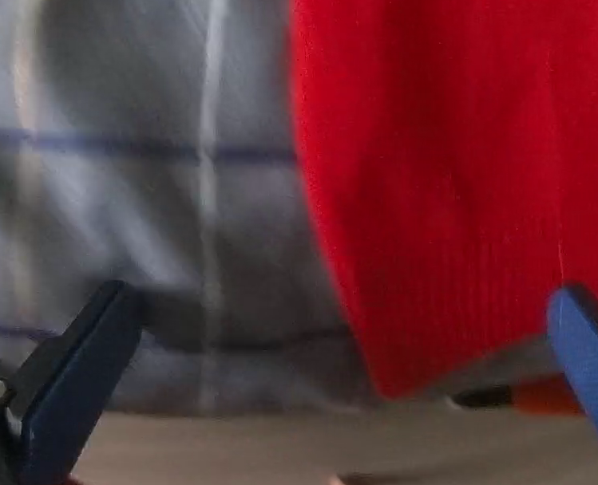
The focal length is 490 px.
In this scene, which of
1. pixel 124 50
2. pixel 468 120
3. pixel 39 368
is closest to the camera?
pixel 39 368

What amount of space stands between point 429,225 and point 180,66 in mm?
73

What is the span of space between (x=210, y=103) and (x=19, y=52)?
4.9cm

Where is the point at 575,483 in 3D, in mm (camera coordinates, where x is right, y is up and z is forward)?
(641, -631, 970)

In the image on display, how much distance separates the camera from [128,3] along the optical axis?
0.336ft

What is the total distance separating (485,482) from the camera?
0.91 metres

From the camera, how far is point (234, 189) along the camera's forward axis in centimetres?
11.5

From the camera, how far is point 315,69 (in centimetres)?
11.1

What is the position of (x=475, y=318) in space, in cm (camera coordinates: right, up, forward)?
(4.8, -2.2, 12.9)

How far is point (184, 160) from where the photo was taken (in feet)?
0.36

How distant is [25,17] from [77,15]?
14 millimetres

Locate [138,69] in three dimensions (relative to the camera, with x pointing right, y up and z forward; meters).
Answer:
(-0.038, 0.039, 0.105)

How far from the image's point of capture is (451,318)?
0.13m

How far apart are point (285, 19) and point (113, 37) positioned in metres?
0.04

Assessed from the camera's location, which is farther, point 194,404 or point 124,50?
point 194,404

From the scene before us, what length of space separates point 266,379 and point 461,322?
0.178 ft

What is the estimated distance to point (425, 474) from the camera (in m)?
0.88

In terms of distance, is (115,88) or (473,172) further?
(473,172)

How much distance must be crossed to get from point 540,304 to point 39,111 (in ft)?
0.47

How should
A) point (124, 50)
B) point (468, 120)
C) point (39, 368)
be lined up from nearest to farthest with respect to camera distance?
point (39, 368)
point (124, 50)
point (468, 120)

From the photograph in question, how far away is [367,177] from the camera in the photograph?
11.6 cm

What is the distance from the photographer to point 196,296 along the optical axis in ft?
0.38
